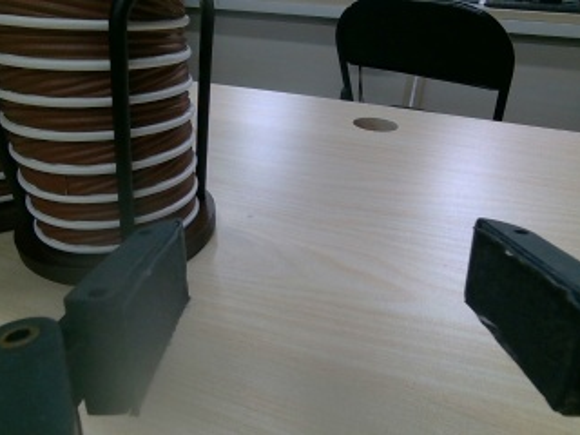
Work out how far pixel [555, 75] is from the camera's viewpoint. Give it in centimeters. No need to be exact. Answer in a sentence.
From the viewpoint of this photo, pixel [555, 75] is 134 cm away.
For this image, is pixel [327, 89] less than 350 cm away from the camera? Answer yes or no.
Yes.
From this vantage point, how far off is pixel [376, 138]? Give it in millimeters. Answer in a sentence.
From where the picture was taken, pixel [376, 138] is about 398 mm away.
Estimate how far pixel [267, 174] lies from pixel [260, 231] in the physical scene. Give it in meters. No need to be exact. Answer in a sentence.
The straight-line distance between pixel [260, 231] and pixel [267, 174] is 0.08 m.
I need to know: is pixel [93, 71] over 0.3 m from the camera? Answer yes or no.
No.
